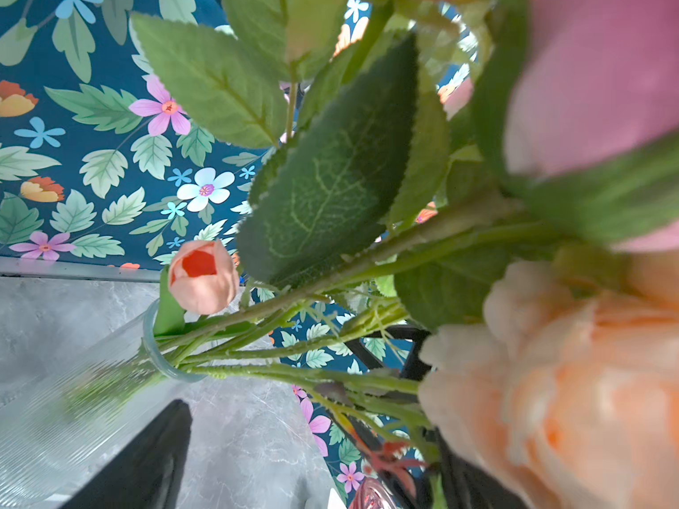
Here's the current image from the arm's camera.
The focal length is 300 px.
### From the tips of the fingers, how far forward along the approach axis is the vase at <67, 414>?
8.6 cm

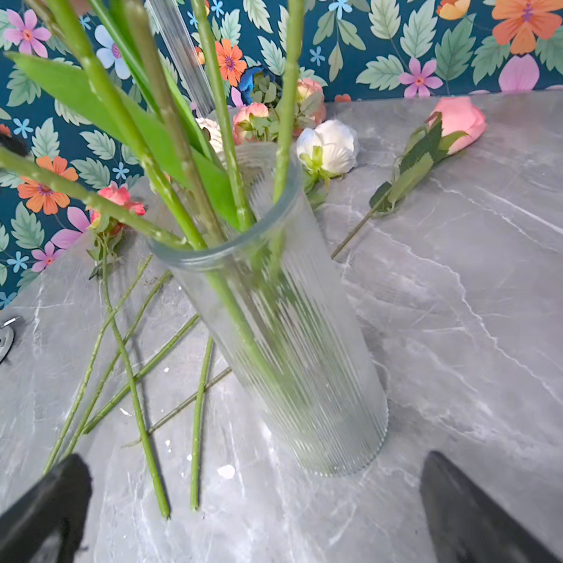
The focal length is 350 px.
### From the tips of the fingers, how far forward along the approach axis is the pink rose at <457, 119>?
33.8 cm

